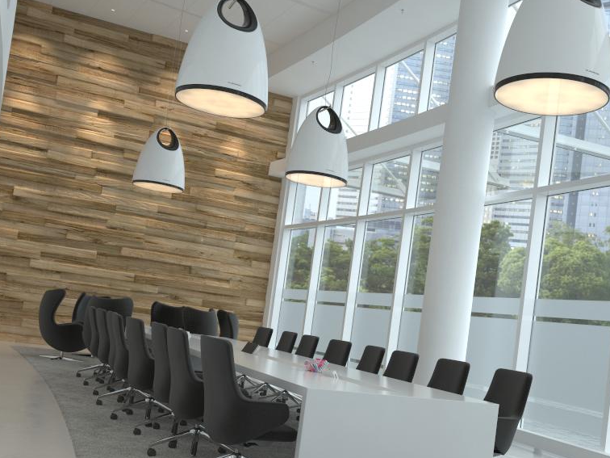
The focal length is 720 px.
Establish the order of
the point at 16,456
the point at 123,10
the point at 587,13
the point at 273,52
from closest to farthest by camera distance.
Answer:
the point at 16,456 → the point at 587,13 → the point at 123,10 → the point at 273,52

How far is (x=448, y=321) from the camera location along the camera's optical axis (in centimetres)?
923

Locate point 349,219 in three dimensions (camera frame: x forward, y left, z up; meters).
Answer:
(13.57, -0.85, 0.18)

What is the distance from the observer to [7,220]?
14360mm

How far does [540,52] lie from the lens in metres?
5.19

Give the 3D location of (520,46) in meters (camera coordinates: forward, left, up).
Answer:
(5.31, -1.59, 1.33)

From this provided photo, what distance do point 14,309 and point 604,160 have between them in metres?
11.2

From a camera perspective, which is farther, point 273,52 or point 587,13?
point 273,52

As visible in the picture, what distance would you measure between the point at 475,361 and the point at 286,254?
7033 mm

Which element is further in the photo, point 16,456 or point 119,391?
point 119,391

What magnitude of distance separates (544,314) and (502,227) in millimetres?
1559

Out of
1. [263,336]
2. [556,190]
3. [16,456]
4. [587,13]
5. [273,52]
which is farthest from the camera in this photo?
[273,52]

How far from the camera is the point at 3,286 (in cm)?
1421

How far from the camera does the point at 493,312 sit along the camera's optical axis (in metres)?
9.57

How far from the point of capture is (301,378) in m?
5.03

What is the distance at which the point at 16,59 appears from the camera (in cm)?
1467

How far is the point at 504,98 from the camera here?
5.69 metres

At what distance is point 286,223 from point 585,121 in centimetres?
847

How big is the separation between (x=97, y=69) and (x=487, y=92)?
28.8 feet

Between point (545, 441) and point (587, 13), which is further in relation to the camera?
point (545, 441)

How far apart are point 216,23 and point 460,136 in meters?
4.08

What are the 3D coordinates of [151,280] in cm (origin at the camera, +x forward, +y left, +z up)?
(1522, 323, -110)

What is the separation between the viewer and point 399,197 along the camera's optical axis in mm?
12435
